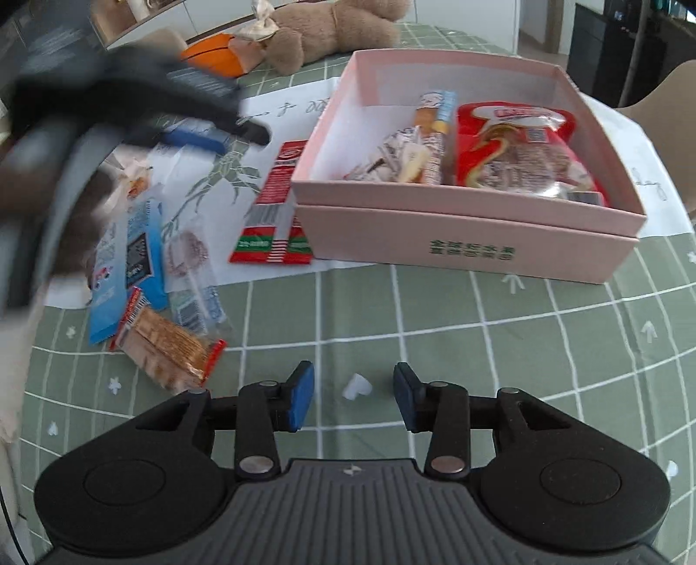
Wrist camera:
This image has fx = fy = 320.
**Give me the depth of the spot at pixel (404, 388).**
11.0 centimetres.

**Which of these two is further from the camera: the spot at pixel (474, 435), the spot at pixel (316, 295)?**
The spot at pixel (316, 295).

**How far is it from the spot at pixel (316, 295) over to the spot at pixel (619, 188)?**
20.4 centimetres.

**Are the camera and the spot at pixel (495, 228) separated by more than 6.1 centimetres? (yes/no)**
Yes.

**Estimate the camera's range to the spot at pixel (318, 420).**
16.3 centimetres.

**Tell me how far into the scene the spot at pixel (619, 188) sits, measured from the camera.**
13.8 centimetres.

